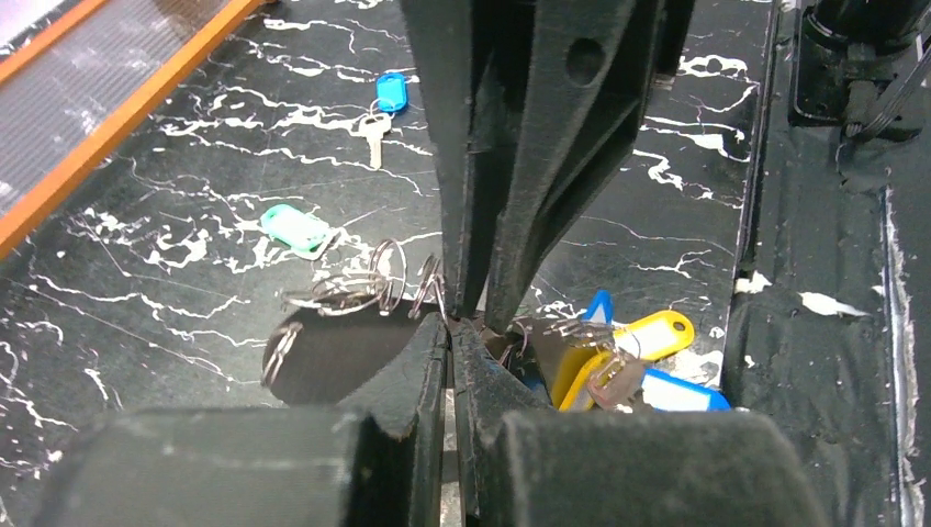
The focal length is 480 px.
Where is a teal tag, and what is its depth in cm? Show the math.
Position in the image: (294, 228)
Endpoints: (288, 246), (307, 213)
Apparent span = sqrt((307 - 288)**2 + (246 - 213)**2) = 38 px
Actual span ~ 2.5 cm
Depth = focal length * actual span / apparent span = 480 * 2.5 / 38 = 31.6 cm
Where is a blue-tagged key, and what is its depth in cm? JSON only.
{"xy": [384, 104], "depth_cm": 35.3}
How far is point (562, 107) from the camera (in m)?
0.11
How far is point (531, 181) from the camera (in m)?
0.12
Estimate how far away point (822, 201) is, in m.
0.27
